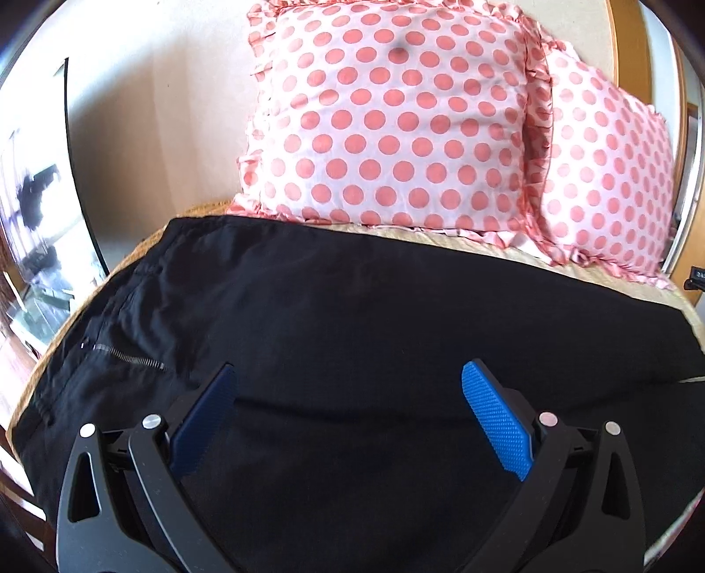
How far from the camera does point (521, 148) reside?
1.056ft

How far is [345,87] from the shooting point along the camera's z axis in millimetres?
296

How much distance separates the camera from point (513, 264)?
0.284m

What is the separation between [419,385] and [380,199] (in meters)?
0.262

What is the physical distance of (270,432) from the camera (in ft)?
0.481

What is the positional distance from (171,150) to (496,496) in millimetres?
756

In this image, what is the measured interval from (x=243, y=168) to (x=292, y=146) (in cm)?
13.0

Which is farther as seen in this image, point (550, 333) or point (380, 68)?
point (380, 68)

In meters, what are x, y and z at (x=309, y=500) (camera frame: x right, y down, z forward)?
(-0.024, 0.118, 0.116)

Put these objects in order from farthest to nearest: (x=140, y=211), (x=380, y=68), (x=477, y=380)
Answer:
(x=140, y=211) > (x=380, y=68) > (x=477, y=380)

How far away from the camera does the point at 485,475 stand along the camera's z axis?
0.121 meters

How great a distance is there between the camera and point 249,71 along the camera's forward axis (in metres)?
0.357

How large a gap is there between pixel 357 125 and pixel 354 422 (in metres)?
0.341

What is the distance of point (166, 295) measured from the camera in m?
0.238

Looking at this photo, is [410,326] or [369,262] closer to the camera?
[410,326]

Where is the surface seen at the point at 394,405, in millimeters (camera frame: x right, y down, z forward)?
(27, 74, 159)

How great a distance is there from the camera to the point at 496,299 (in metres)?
0.230

